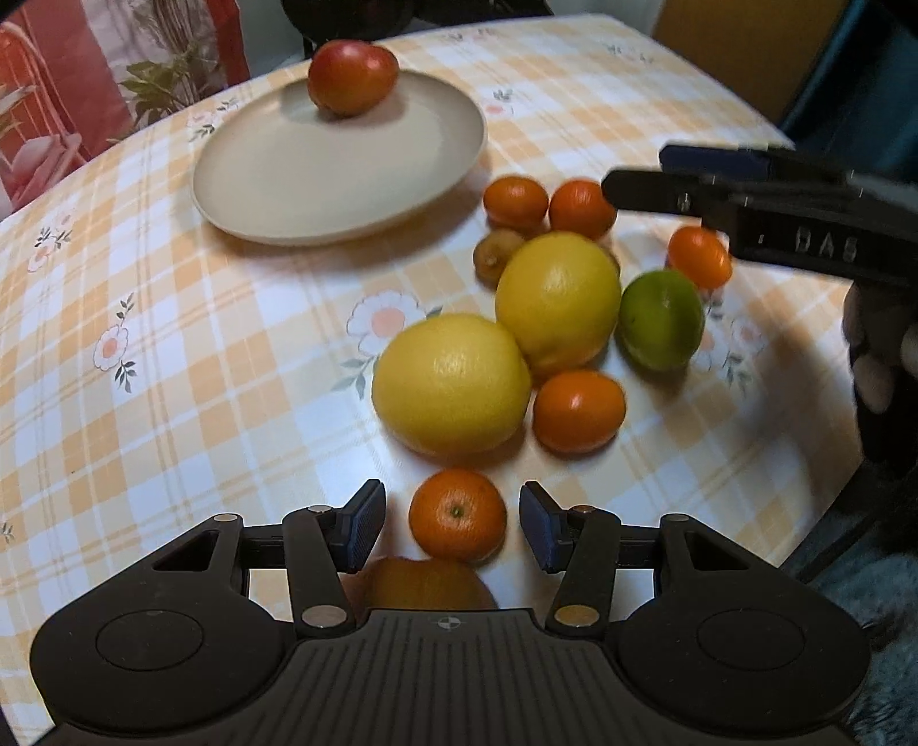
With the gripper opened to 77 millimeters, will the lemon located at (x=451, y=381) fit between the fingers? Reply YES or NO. YES
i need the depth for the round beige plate The camera is 247 millimeters from the round beige plate.
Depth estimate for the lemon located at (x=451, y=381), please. Depth: 154 millimeters.
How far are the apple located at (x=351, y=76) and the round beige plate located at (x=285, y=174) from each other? Around 84 millimeters, point to point.
